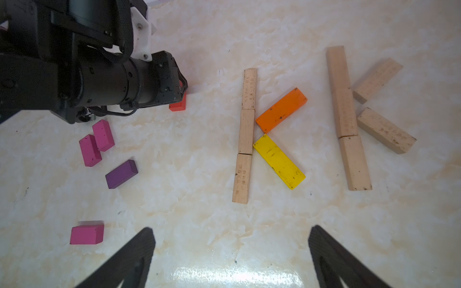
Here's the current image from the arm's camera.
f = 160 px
If the magenta painted block located at column 101, row 129 is nudged a bit to the right in the camera view, does the horizontal gap between it and the yellow block located at column 290, row 174 shrink?

yes

To slide the magenta painted block located at column 101, row 129 away from the orange block located at column 288, row 104, which way do I push it, right or left, from the camera's view?

left

Viewing this photo on a small screen that starts at the top and scrolls down, which of the orange block located at column 288, row 104 or the yellow block located at column 290, row 174 comes into view last?

the yellow block

